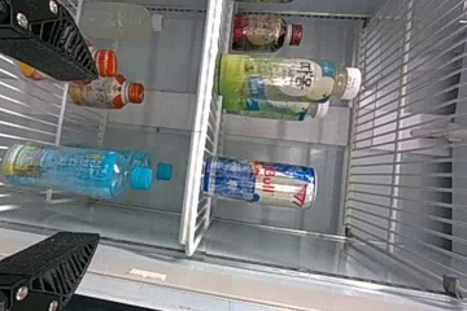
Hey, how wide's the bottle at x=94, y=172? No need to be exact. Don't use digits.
Two inches

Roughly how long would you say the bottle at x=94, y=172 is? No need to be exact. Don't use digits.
Eight inches

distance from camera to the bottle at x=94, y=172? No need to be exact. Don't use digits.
Fourteen inches

